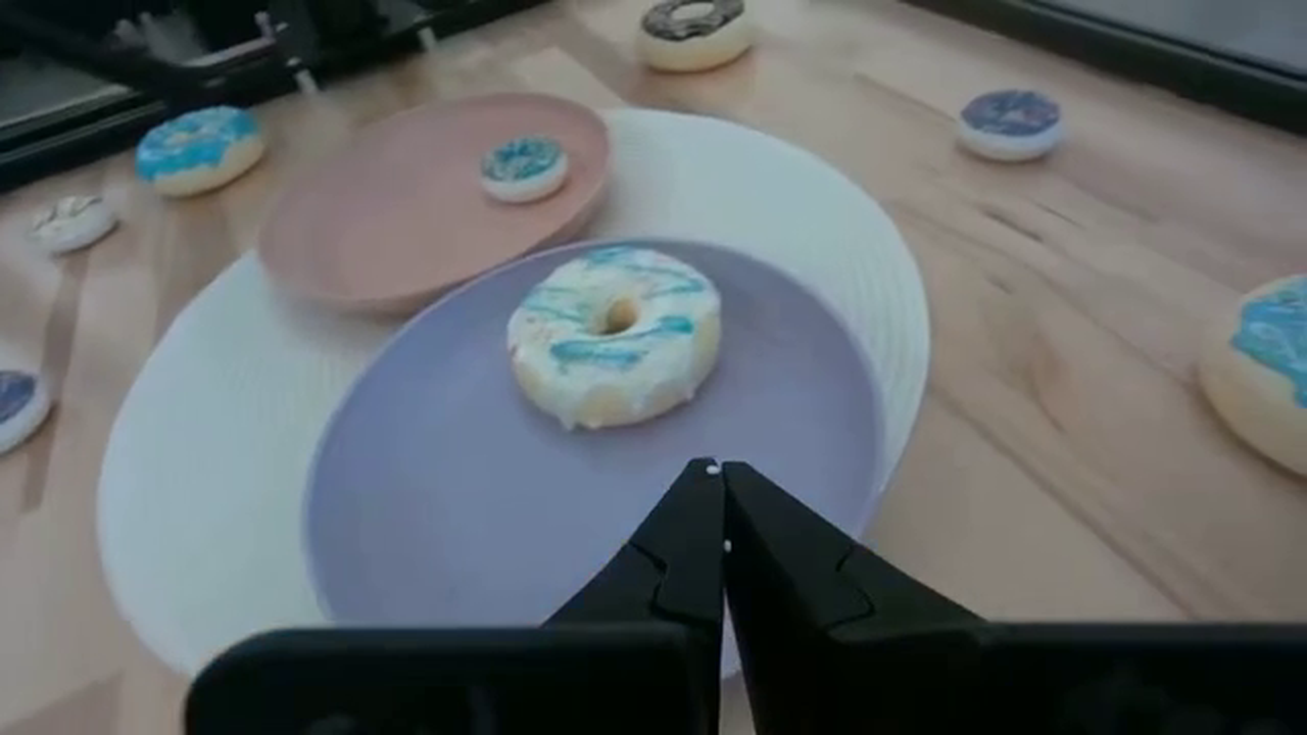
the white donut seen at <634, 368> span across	77 mm
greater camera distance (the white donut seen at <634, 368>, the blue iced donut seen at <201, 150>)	the blue iced donut
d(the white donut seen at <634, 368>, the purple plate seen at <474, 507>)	74 mm
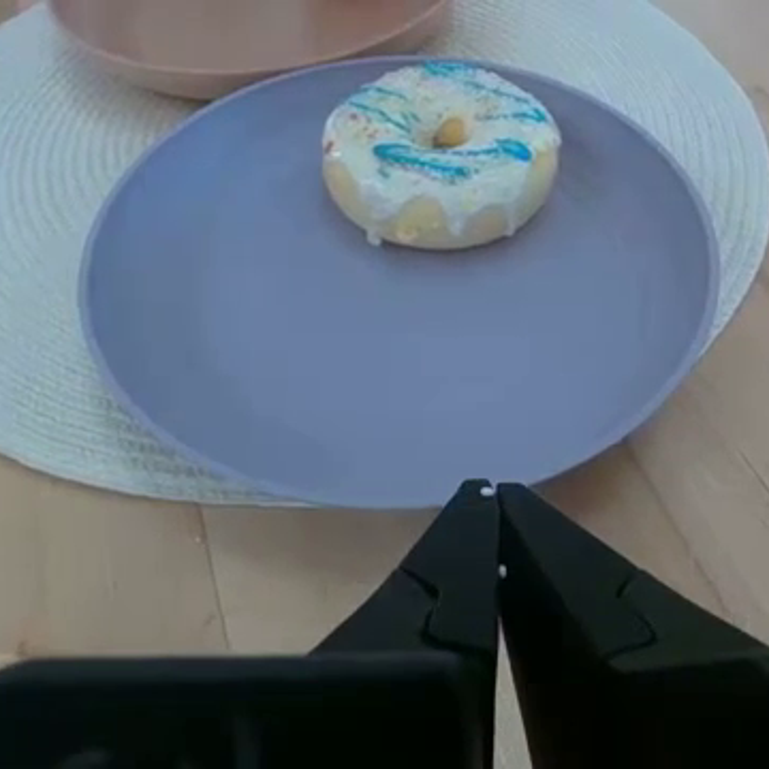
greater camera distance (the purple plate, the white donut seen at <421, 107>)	the white donut
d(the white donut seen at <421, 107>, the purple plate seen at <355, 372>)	102 mm
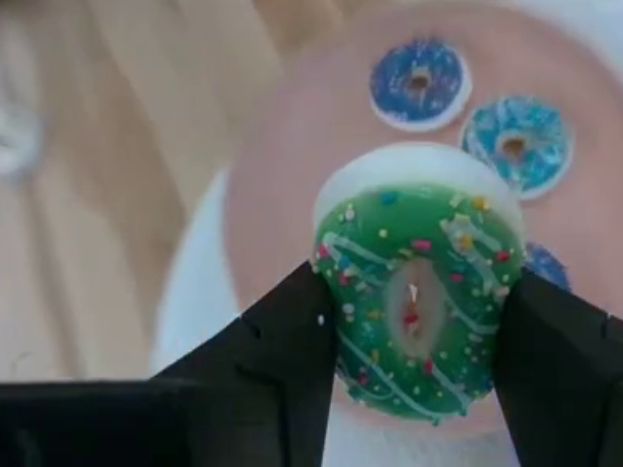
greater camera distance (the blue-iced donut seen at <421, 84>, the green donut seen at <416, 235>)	the blue-iced donut
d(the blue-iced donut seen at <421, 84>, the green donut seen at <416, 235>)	179 mm
